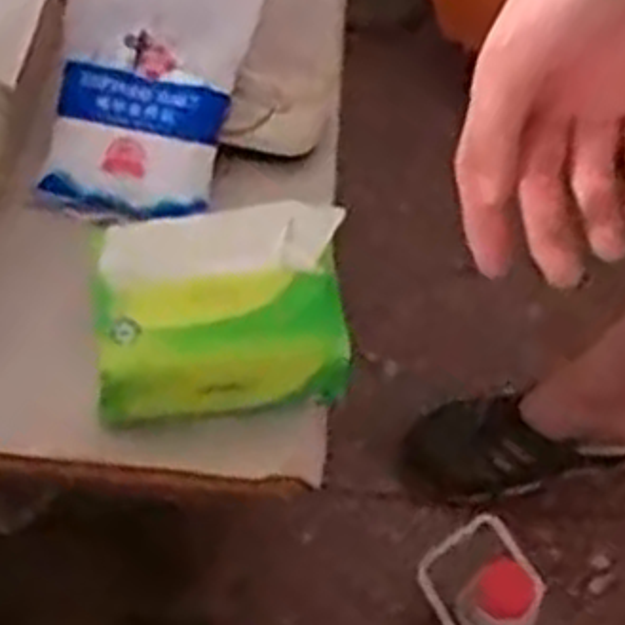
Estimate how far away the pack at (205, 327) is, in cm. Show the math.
Opposite edges: (92, 319), (346, 319)
Real size ≈ 13.9 cm
Size in pixels = 346 − 92 = 254 px
Focal length ≈ 1270 px
Depth = focal length × real size ÷ size in pixels = 1270 × 13.9 ÷ 254 = 69.5 cm
